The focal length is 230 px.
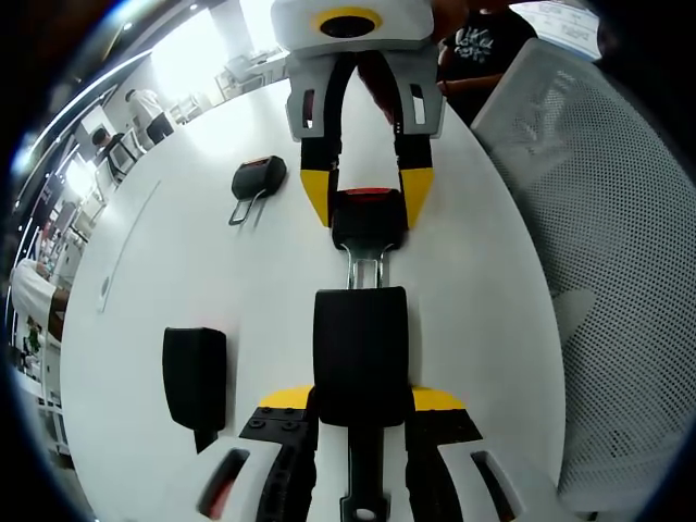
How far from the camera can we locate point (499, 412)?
0.11m

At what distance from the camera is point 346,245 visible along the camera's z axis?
16.4 cm

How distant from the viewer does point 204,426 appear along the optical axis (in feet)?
0.36

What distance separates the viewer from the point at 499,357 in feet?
0.42

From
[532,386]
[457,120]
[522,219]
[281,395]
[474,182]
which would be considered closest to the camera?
[281,395]

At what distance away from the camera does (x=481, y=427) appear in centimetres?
11.0

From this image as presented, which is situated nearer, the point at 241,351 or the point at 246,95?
the point at 241,351

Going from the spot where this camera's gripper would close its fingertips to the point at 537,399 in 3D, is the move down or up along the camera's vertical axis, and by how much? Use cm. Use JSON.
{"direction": "down", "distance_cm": 2.9}

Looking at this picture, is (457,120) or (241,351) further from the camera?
(457,120)

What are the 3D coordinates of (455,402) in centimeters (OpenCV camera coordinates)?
(4.2, 5.5, 8.3)

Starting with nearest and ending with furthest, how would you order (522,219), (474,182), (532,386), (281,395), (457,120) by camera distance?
(281,395) → (532,386) → (522,219) → (474,182) → (457,120)

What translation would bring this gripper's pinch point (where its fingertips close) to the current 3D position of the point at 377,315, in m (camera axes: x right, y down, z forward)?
(0.008, -0.037, 0.010)

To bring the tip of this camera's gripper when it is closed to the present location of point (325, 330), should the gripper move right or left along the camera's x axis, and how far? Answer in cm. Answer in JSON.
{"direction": "left", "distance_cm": 2.0}

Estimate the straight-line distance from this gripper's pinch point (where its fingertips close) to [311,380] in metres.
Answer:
0.04

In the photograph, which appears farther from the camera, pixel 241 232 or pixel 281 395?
pixel 241 232

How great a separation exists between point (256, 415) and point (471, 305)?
5.72 inches

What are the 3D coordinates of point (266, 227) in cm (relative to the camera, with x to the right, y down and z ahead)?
(-8.4, -4.6, 19.8)

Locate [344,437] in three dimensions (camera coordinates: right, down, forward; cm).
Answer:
(-0.9, 10.1, 11.9)

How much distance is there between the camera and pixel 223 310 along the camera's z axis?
6.57 inches

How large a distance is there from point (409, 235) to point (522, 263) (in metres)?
0.10

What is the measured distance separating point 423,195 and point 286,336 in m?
0.14

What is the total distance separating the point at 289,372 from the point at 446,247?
0.480 feet

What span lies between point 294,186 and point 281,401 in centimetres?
20.1

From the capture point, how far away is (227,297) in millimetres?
172

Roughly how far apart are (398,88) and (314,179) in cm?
8.4

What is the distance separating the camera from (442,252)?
0.17m

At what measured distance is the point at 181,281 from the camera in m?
0.19
